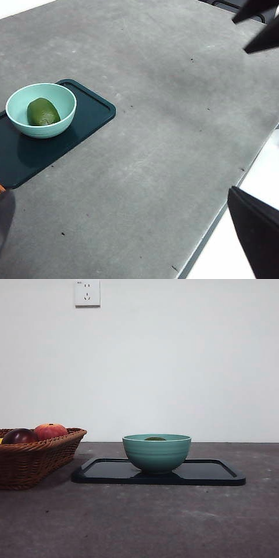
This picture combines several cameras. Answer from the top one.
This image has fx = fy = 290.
What's the horizontal offset of the dark green avocado at x=43, y=111 from the tool tip in this view? Give it in centimeters. Return JSON. Use signs: + is left.
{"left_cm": 14.8}
What is the forward (approach-axis) distance from the jaw tips to the dark green avocado at x=43, y=111? Give it in centimeters. Return JSON.
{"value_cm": 40.4}
